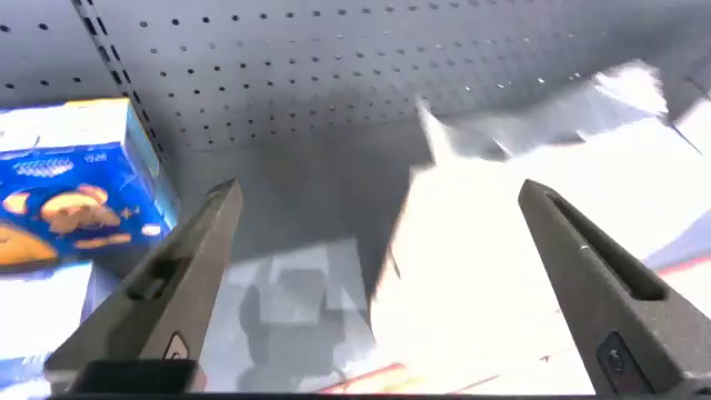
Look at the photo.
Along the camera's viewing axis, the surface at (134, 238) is 35 cm out.
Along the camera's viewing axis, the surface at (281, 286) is 36 cm out.
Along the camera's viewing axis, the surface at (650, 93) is 21 cm out.
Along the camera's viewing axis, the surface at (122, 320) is 7 cm out.
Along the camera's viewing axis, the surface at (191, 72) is 36 cm out.
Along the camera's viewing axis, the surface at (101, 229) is 33 cm out.
